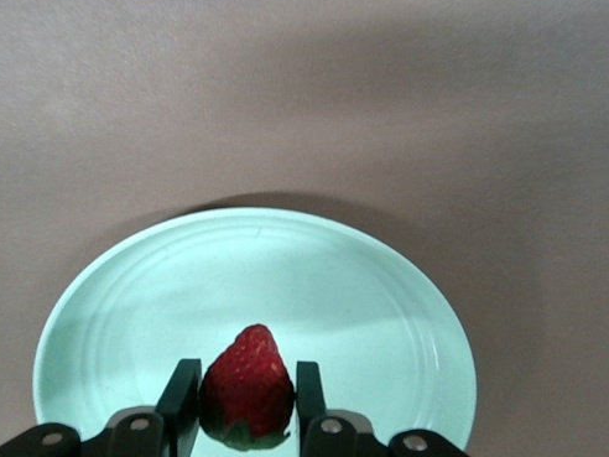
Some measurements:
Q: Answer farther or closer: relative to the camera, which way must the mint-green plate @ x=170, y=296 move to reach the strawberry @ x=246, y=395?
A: closer
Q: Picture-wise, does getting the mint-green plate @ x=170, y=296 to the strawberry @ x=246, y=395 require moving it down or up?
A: down
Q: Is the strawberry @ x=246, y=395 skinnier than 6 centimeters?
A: Yes
